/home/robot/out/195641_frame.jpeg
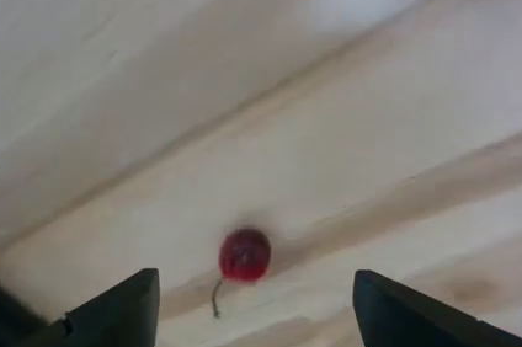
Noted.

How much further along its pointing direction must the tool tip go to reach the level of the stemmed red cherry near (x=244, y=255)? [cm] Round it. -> 4 cm
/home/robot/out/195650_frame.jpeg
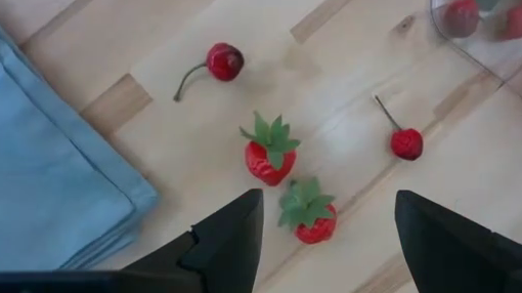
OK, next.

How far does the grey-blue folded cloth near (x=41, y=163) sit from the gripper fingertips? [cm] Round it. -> 18 cm
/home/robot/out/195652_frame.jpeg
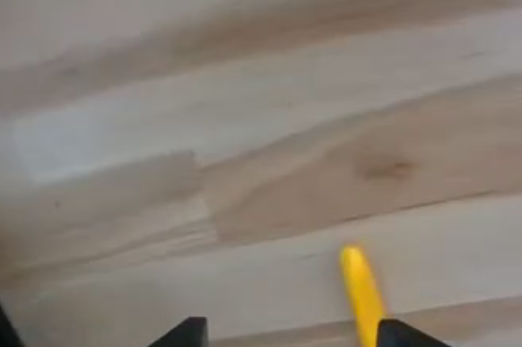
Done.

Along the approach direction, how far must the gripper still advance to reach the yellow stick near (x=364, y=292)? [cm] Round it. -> 9 cm
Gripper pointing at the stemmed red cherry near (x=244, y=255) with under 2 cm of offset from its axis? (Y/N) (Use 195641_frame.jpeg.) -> Y
